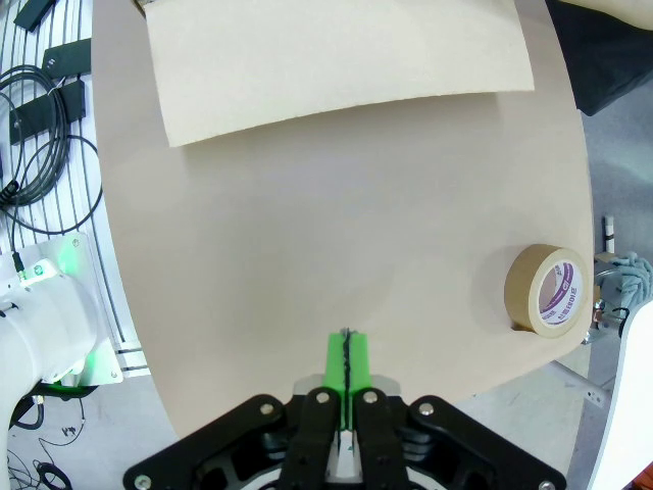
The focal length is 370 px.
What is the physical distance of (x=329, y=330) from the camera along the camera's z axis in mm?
379

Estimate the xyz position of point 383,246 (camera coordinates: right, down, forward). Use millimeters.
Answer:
(59, -7, 376)

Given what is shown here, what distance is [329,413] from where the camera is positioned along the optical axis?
100 mm

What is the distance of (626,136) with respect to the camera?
146.0 cm

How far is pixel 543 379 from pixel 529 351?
1488 millimetres

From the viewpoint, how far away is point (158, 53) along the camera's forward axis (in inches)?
8.81

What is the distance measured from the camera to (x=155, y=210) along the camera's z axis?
1.104 ft

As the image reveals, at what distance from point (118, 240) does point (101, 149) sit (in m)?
0.098

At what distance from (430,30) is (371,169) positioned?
15.6 centimetres

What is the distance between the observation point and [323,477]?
75 millimetres

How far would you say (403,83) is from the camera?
9.99 inches

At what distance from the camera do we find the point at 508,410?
60.74 inches

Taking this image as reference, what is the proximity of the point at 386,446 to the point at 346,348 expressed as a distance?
0.058 metres

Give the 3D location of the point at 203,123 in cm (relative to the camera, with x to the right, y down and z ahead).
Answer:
(-8.9, -9.5, 24.3)

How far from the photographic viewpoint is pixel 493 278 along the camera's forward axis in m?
0.402

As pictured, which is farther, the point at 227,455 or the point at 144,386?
the point at 144,386

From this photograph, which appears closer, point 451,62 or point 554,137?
point 451,62

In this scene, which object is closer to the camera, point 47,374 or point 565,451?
point 47,374

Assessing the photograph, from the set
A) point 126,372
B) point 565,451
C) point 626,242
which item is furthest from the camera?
point 565,451

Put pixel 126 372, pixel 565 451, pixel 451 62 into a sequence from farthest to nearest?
pixel 565 451 → pixel 126 372 → pixel 451 62

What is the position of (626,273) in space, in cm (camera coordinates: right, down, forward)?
(109.1, 7.2, 99.6)

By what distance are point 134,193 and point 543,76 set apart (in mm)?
514

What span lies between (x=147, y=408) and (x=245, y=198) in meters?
1.341
